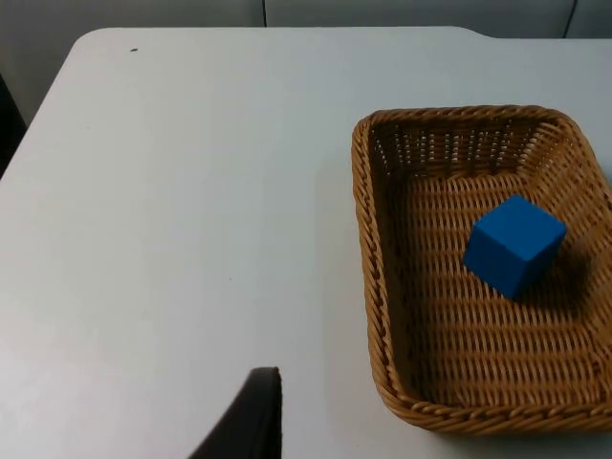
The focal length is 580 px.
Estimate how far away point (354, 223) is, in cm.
53.4
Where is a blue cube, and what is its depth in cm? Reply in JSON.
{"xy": [514, 241], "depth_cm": 43.2}
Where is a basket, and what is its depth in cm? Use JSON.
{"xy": [469, 360], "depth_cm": 43.0}
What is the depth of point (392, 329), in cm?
43.4
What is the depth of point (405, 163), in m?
0.554
